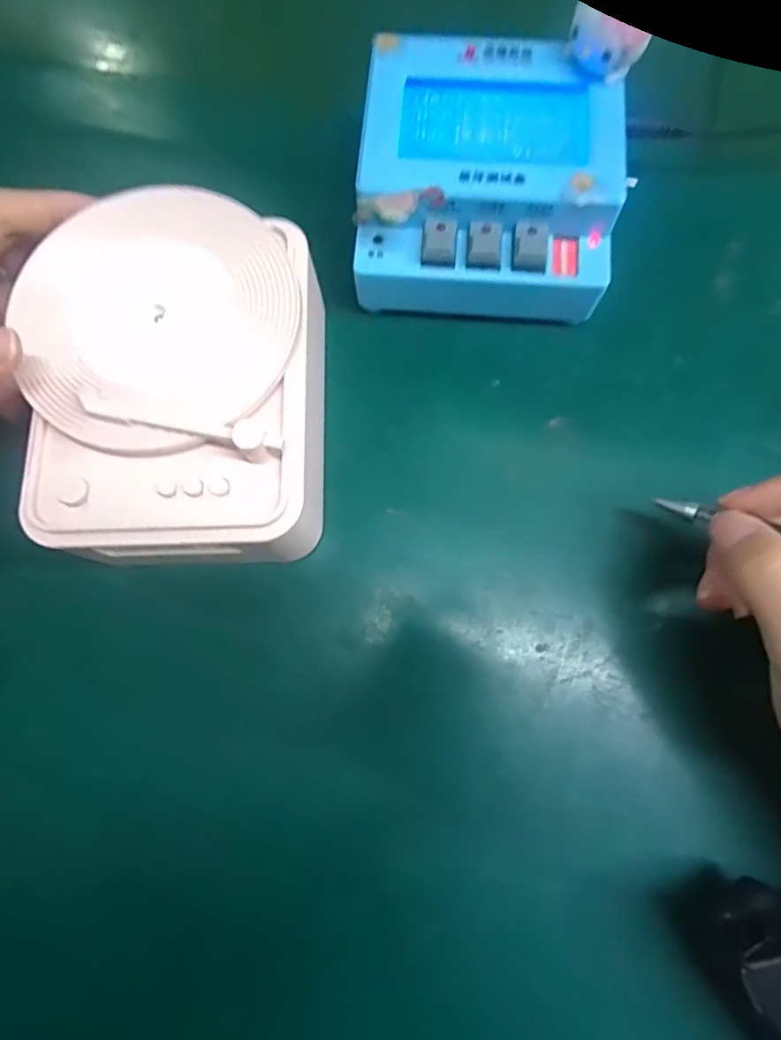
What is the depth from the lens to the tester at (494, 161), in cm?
22.3
